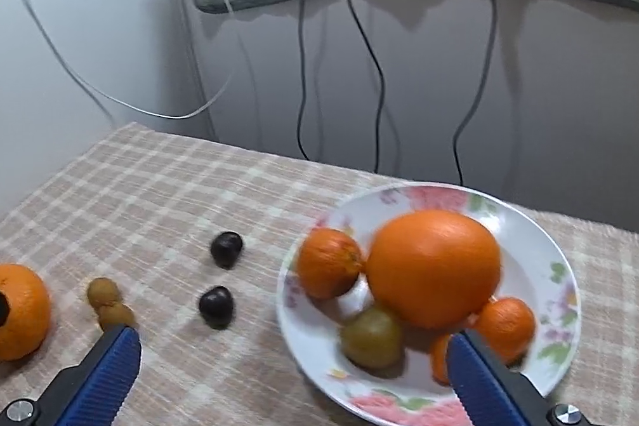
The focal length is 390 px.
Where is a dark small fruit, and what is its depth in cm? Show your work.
Location: (214, 303)
Opposite edges: (208, 290), (226, 325)
Span in pixels = √((226 − 208)² + (325 − 290)²) = 39 px
Physical span ≈ 2.5 cm
Depth = focal length × physical span ÷ span in pixels = 390 × 2.5 ÷ 39 = 25.0 cm
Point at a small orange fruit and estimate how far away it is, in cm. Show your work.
Location: (330, 263)
Opposite edges: (312, 297), (344, 233)
Span in pixels = √((344 − 312)² + (297 − 233)²) = 72 px
Physical span ≈ 3.9 cm
Depth = focal length × physical span ÷ span in pixels = 390 × 3.9 ÷ 72 = 21.1 cm
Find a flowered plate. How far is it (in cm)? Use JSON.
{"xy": [408, 403], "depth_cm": 16.5}
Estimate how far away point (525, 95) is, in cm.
37.8
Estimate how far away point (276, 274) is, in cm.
27.0
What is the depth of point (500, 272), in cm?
18.5
